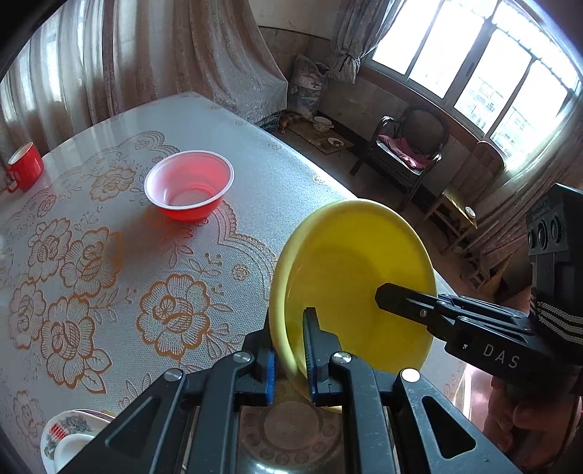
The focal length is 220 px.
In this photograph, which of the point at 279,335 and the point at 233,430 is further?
the point at 279,335

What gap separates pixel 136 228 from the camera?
24.8 centimetres

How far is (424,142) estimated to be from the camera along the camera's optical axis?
154.6 centimetres

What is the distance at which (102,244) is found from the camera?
0.728ft

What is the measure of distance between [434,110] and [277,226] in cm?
205.8

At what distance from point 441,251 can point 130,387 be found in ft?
6.686

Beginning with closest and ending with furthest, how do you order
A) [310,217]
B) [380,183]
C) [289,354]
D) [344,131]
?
[289,354] < [310,217] < [380,183] < [344,131]

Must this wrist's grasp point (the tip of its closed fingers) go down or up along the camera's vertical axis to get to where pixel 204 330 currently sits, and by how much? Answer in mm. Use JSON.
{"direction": "down", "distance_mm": 42}

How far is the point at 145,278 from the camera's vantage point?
21.9 centimetres

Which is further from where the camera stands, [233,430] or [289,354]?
[289,354]

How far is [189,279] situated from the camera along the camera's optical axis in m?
0.233

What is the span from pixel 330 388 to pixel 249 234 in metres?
0.237

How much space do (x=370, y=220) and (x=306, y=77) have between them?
245.8 centimetres

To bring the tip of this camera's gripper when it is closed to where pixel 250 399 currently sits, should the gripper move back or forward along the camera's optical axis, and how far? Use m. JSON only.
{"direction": "back", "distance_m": 0.065}

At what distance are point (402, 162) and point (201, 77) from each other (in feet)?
5.115

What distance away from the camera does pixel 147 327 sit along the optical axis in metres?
0.192

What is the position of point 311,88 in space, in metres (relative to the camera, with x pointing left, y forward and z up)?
(-0.224, 1.846, 1.726)

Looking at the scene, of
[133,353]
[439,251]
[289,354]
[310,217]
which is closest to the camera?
[289,354]

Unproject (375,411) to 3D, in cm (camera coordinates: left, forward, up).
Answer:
(-2.5, 4.9, -4.5)

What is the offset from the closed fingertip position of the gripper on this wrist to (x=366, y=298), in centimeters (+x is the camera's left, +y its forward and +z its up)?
(-5.4, 1.7, 0.4)

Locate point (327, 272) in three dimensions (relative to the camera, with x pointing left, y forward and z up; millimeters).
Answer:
(-24, 139, -11)

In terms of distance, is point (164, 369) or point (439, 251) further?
point (439, 251)

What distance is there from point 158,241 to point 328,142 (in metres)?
2.179

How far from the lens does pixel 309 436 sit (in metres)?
0.170

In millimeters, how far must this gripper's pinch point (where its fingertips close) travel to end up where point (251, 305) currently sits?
114

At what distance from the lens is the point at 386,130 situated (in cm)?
155.1

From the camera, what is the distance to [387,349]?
0.441ft
